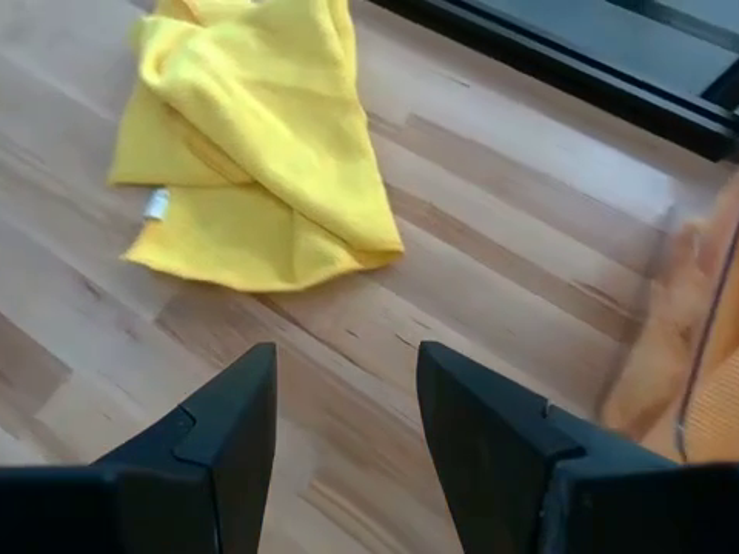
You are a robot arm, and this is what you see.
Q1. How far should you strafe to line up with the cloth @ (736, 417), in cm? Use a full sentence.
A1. With respect to the gripper tips, the lateral displacement of the cloth @ (736, 417) is 14.8 cm to the right.

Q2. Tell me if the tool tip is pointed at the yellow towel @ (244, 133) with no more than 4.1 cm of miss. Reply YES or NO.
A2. NO

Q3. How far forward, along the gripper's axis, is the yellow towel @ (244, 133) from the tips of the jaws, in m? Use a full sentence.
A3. Only counting the approach direction, the yellow towel @ (244, 133) is forward of the fingertip plane by 0.198 m.

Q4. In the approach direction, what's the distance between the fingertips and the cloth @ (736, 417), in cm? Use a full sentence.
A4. The forward distance from the fingertips along the gripper's axis to the cloth @ (736, 417) is 5.7 cm.

